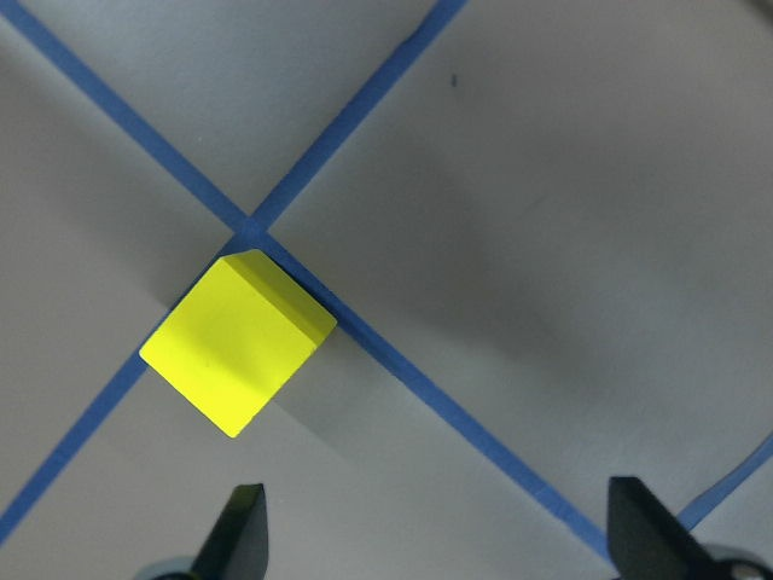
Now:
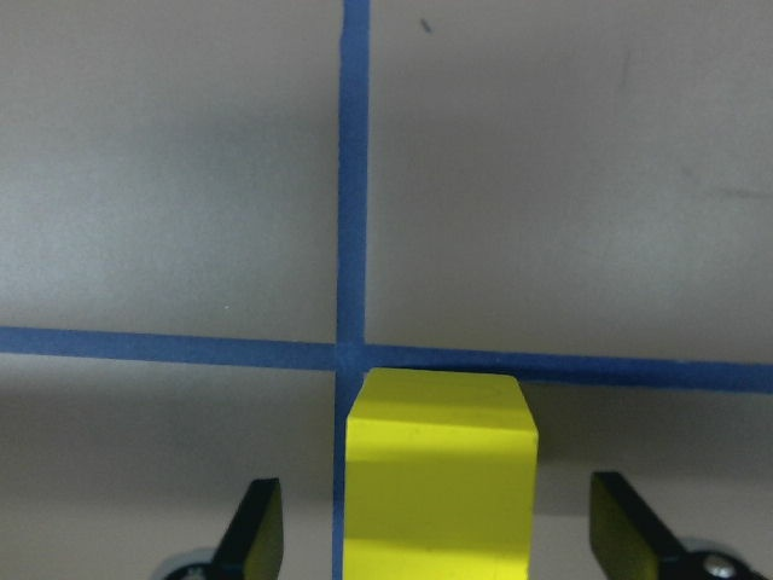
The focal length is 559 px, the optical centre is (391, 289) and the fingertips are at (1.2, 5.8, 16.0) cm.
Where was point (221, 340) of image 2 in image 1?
[180, 156]
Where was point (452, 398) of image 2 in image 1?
[289, 298]
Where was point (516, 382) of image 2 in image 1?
[335, 322]
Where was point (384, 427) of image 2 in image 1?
[238, 278]
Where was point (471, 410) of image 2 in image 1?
[293, 310]
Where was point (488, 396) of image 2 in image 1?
[310, 314]
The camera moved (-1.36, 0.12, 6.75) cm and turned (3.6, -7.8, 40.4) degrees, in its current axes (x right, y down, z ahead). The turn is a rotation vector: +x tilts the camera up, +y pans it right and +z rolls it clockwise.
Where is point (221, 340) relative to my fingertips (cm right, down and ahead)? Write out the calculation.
In image 1: (180, 156)
Lens distortion: small
With the camera's turn undone = (180, 156) rotated by (-3.6, 7.8, -40.4) degrees = (236, 329)
Parallax in x = 236 - 221 = 15 px
Pixels from centre = 236 - 391 = -155 px
Depth = (focal length * move right - pixels from centre * move ahead) / parallax = (559 * (-1.36) - (-155) * 6.75) / 15 = (-760.24 - (-1046.25)) / 15 = 286.01 / 15 = 19.1 cm
Right of the camera = (x - centre x) * depth / focal length = (221 - 391) * 19.1 / 559 = -5.8 cm
Down from the camera = (y - centre y) * depth / focal length = (340 - 289) * 19.1 / 559 = 1.7 cm
From the fingertips = (right, down, depth) - fingertips = (-5.8, 1.7, 19.1) - (1.2, 5.8, 16.0) = (-7.0, -4.1, 3.1) cm
If I closed now, would that point be between the fingertips? no
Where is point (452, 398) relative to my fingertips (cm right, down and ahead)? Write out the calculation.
In image 1: (289, 298)
Lens distortion: small
With the camera's turn undone = (289, 298) rotated by (-3.6, 7.8, -40.4) degrees = (401, 368)
Parallax in x = 401 - 452 = -51 px
Pixels from centre = 401 - 391 = 10 px
Depth = (focal length * move right - pixels from centre * move ahead) / parallax = (559 * (-1.36) - 10 * 6.75) / (-51) = (-760.24 - 67.5) / (-51) = -827.74 / (-51) = 16.2 cm
Right of the camera = (x - centre x) * depth / focal length = (452 - 391) * 16.2 / 559 = 1.8 cm
Down from the camera = (y - centre y) * depth / focal length = (398 - 289) * 16.2 / 559 = 3.2 cm
From the fingertips = (right, down, depth) - fingertips = (1.8, 3.2, 16.2) - (1.2, 5.8, 16.0) = (0.6, -2.6, 0.2) cm
If I closed now, would that point be between the fingertips? no
